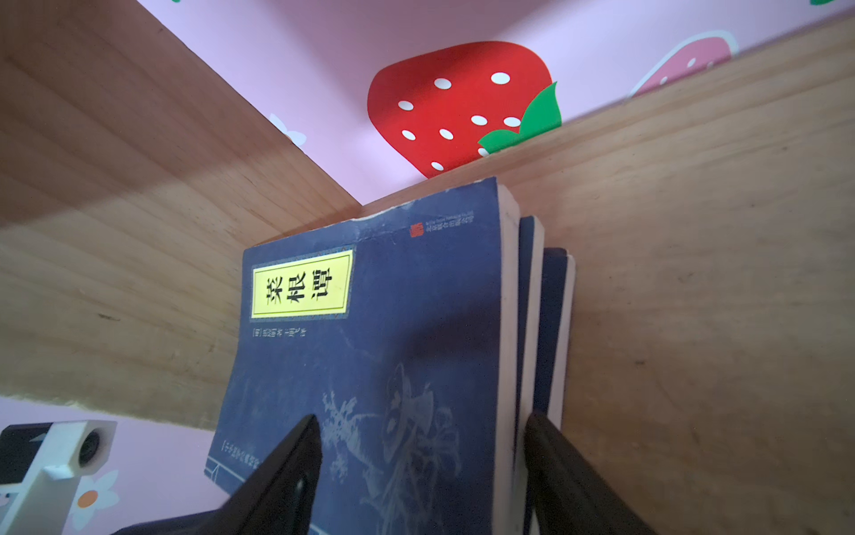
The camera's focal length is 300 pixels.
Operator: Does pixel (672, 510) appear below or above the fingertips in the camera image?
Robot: Pixel (672, 510) appears below the fingertips in the camera image.
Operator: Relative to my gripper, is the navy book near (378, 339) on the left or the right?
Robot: Relative to my fingers, the navy book near (378, 339) is on my left.
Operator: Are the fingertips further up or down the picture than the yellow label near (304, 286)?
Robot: The fingertips are further down in the picture.
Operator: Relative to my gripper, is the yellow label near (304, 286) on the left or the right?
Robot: Relative to my fingers, the yellow label near (304, 286) is on my left.
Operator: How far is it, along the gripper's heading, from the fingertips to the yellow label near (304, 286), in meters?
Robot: Projected onto the approach axis, the distance from the fingertips to the yellow label near (304, 286) comes to 0.078 m.
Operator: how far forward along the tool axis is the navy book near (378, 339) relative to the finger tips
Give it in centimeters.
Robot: The forward distance from the fingertips along the approach axis to the navy book near (378, 339) is 3.5 cm.
